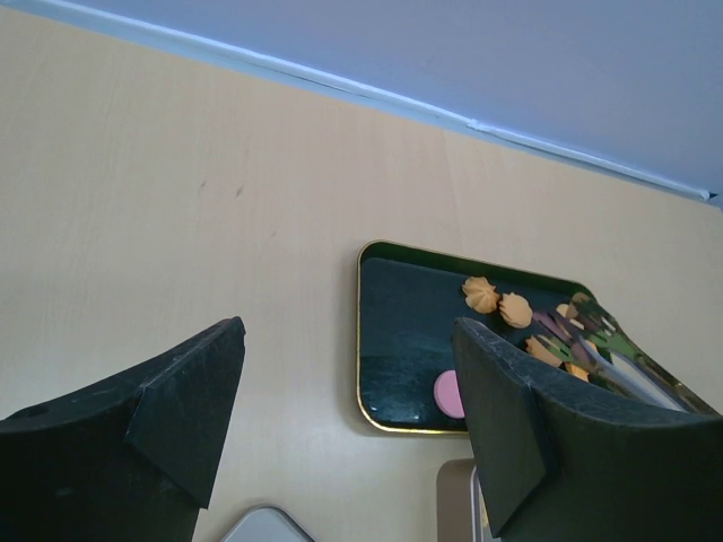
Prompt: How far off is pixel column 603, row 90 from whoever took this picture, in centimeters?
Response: 60.0

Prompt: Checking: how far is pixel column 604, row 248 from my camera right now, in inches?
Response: 24.1

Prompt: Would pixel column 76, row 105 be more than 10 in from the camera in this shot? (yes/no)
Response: yes

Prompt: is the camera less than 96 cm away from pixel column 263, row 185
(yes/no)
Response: yes

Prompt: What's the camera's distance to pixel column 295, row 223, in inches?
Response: 17.2

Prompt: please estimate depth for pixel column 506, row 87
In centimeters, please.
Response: 59.1

